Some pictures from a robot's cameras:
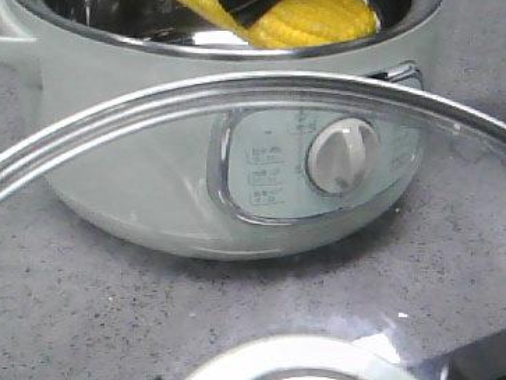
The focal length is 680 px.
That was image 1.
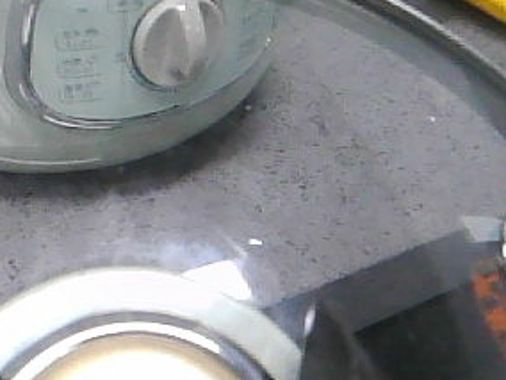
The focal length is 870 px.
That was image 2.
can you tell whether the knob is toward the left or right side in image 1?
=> right
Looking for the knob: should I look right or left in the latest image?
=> left
